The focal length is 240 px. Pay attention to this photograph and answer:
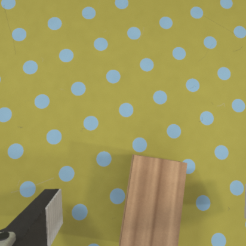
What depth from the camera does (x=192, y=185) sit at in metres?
0.148

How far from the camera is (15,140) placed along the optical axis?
15.1 cm

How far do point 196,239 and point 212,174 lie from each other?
0.129ft

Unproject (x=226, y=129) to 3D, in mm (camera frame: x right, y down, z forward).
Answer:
(68, 5, 152)

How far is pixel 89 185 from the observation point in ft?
0.486

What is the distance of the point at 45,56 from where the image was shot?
0.156 m

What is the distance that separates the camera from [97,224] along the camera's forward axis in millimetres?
146

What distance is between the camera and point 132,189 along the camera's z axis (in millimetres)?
126

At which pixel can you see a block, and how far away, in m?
[152, 210], 0.125 m

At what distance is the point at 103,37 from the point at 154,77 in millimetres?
43

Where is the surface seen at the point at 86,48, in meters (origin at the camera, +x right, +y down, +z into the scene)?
(-0.024, -0.049, 0.157)

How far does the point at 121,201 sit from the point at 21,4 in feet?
0.468

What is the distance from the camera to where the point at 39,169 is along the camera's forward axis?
0.489ft

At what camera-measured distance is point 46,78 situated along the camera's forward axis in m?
0.155

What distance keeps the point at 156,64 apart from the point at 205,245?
0.380 ft
